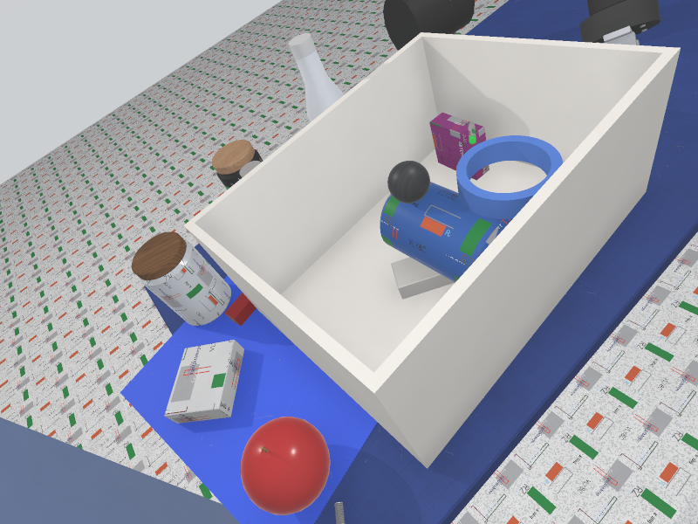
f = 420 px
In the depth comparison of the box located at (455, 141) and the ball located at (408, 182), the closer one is the ball.
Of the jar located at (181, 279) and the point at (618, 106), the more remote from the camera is the jar located at (181, 279).
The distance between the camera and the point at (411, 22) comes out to 0.654 m.
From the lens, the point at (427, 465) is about 0.375 m away.
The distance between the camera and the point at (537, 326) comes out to 0.423 m.
